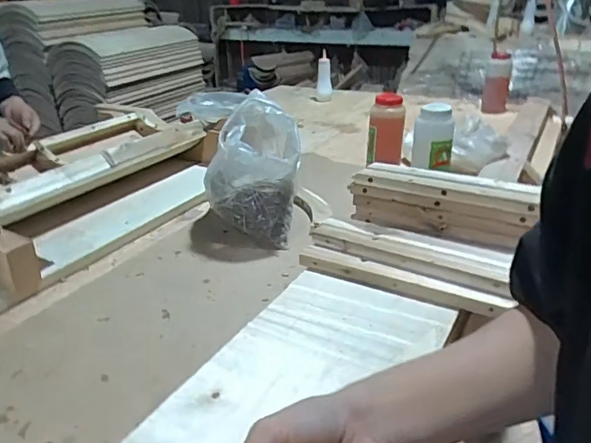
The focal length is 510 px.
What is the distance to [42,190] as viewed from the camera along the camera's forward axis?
3.097ft

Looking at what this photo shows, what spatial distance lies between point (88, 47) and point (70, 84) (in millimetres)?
220

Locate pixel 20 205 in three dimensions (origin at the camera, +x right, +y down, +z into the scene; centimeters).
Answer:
(-51.2, -3.0, 90.8)

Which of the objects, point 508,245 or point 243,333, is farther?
point 508,245

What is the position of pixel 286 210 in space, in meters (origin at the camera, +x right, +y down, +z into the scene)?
(-0.018, -0.021, 0.981)

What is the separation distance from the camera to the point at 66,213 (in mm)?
993

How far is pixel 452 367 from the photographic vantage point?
332mm

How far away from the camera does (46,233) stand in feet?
3.105

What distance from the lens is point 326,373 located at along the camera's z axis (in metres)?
0.598

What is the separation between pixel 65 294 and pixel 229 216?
12.95 inches

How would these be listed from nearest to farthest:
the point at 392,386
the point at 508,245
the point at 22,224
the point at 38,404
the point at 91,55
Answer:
the point at 392,386, the point at 38,404, the point at 508,245, the point at 22,224, the point at 91,55

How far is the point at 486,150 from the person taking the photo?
1.263 meters

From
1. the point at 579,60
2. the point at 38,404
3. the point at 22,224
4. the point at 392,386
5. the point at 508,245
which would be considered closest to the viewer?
the point at 392,386

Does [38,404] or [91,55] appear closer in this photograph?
[38,404]

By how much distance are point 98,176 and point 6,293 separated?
1.176 ft

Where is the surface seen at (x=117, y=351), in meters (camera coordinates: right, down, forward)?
(-0.252, 0.184, 0.698)

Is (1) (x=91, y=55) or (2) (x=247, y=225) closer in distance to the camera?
(2) (x=247, y=225)

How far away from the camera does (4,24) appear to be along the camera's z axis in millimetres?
2084

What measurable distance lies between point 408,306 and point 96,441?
43.8 centimetres

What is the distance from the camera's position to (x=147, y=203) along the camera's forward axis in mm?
1129

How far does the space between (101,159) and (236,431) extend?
0.735 m

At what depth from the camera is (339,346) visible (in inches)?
25.16

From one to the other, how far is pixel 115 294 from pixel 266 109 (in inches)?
17.92
